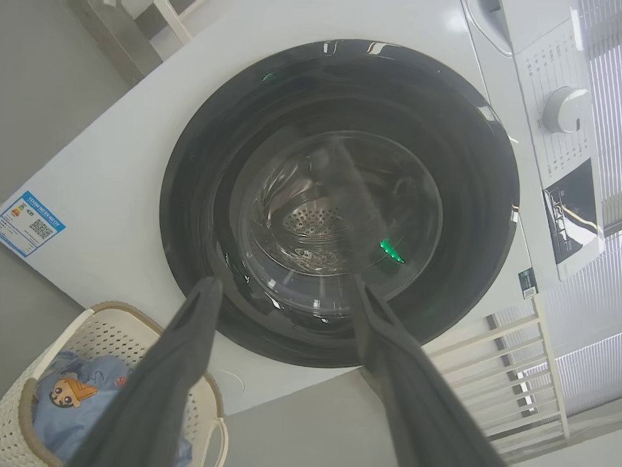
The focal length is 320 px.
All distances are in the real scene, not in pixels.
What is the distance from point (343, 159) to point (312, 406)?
3.349 feet

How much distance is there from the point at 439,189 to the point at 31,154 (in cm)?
76.9

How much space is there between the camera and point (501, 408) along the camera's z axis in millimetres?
2313

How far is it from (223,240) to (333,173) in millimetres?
186

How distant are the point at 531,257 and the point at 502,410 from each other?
246.0 cm

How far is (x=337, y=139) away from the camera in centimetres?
42.1

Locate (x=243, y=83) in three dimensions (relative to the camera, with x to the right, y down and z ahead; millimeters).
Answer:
(-74, -163, 350)

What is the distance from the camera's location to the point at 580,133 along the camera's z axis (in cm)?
44.2

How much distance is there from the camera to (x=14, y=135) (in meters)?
0.595

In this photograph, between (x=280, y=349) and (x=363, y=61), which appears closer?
(x=363, y=61)

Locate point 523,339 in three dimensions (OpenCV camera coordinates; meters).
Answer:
(1.294, 0.647, 1.939)

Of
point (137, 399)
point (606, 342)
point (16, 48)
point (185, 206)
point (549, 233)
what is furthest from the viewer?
point (606, 342)

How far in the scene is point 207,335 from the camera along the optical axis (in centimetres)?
8.5

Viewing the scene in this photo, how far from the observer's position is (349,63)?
13.66 inches

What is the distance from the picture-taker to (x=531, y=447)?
2637 millimetres

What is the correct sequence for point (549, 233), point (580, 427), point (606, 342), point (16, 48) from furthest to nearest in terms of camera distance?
point (580, 427) > point (606, 342) > point (16, 48) > point (549, 233)

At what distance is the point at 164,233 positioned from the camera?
42.4cm

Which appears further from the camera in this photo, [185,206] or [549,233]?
[549,233]

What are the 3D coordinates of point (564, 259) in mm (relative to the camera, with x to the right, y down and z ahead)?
(422, 43, 536)

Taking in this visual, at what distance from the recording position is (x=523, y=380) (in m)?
2.163

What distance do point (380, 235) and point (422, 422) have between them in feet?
1.531

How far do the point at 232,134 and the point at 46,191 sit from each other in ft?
0.932

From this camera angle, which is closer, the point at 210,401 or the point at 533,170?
the point at 533,170
